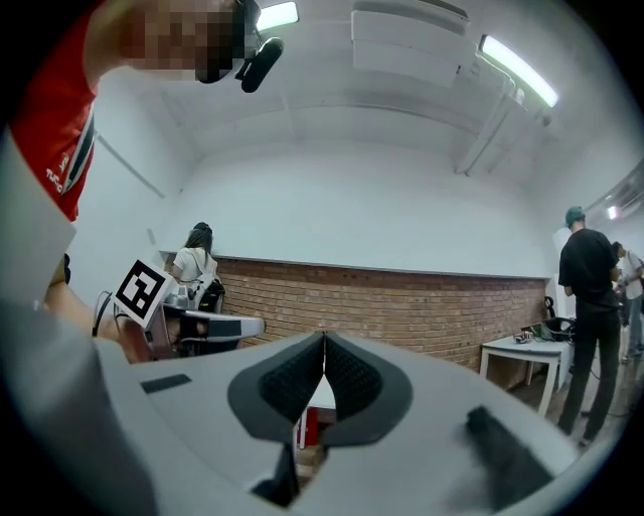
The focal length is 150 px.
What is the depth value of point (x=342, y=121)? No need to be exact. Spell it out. One hundred fifty-one centimetres
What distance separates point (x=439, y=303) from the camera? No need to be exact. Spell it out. One hundred fifteen centimetres
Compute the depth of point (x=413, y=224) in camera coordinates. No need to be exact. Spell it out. One hundred twenty-eight centimetres
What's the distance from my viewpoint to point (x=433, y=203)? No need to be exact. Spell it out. One hundred thirty-five centimetres
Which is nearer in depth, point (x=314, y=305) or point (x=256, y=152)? Point (x=314, y=305)
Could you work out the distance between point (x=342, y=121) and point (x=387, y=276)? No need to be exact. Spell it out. One hundred ninety-one centimetres
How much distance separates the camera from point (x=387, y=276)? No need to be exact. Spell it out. One hundred twenty-seven centimetres
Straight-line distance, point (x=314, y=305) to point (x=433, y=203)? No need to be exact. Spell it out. One hundred fifty-seven centimetres
